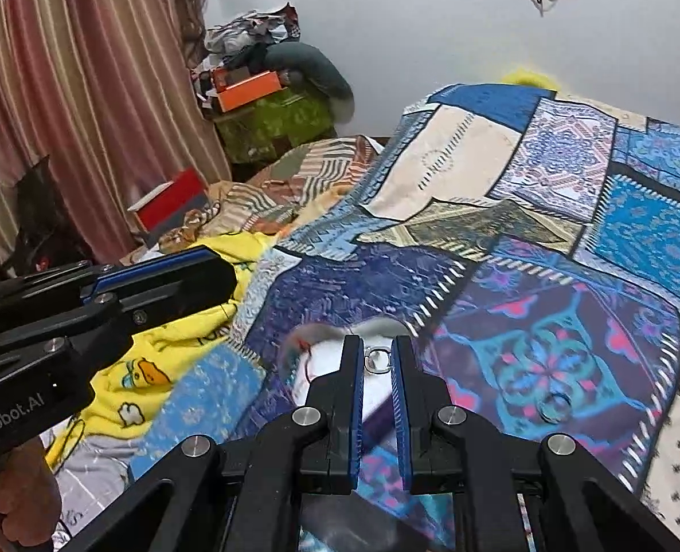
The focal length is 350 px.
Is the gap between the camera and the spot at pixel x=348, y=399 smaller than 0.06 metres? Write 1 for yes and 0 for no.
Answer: 0
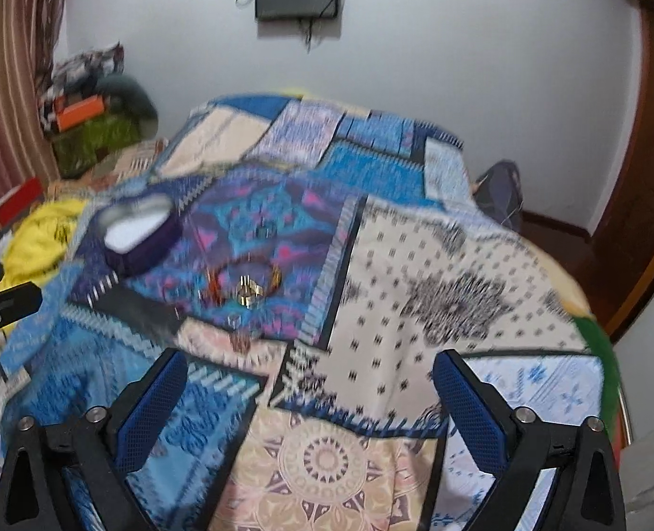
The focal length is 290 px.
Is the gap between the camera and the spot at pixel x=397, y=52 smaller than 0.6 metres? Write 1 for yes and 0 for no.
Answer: 0
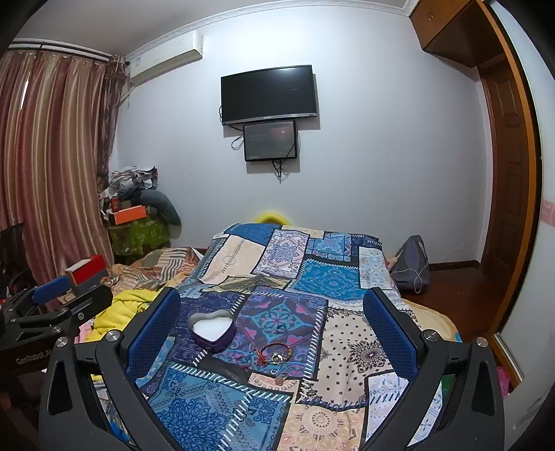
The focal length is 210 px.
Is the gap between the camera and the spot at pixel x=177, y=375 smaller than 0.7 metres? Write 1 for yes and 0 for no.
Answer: 1
